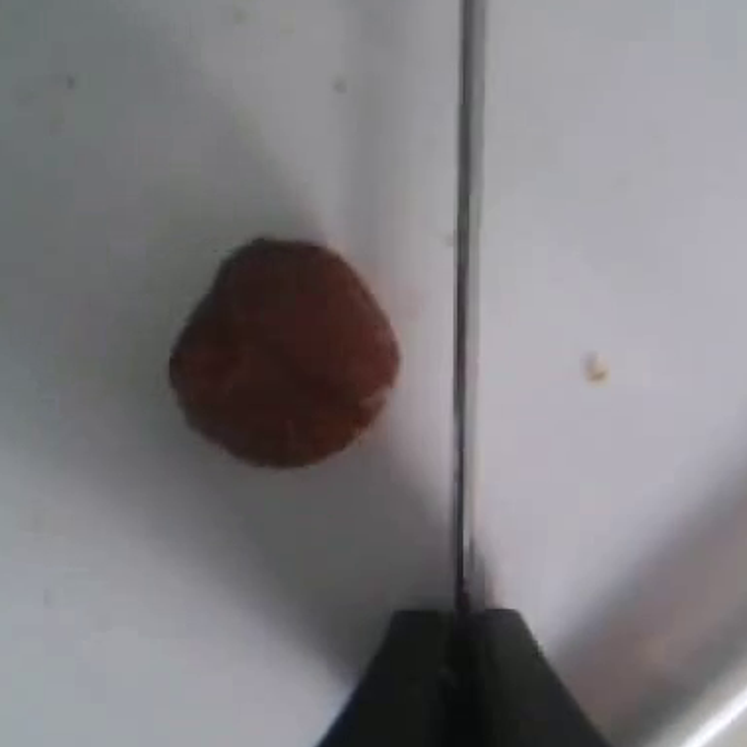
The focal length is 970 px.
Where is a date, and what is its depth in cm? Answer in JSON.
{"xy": [286, 355], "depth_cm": 10.2}
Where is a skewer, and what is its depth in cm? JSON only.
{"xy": [468, 274], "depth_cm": 11.2}
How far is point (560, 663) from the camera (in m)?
0.126
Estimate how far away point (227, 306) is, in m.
0.102
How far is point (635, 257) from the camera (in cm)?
11.2
